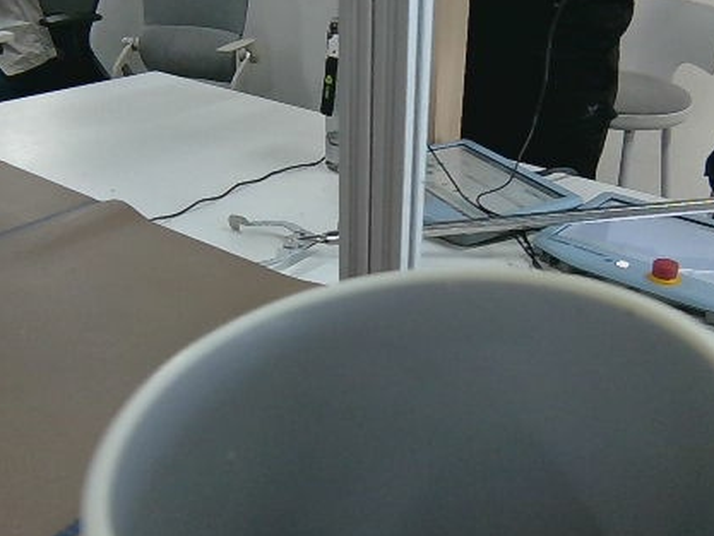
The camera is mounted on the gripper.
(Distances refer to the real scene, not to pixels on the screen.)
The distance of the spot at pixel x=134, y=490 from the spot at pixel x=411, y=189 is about 47 centimetres.
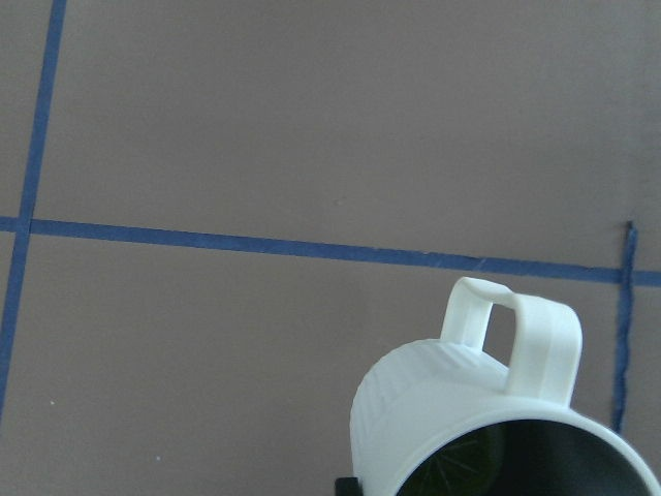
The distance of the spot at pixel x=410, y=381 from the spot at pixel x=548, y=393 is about 5 centimetres.
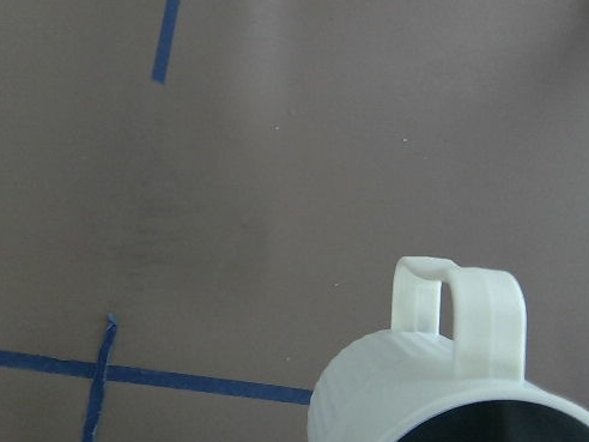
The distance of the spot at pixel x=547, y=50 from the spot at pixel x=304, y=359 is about 32 centimetres.
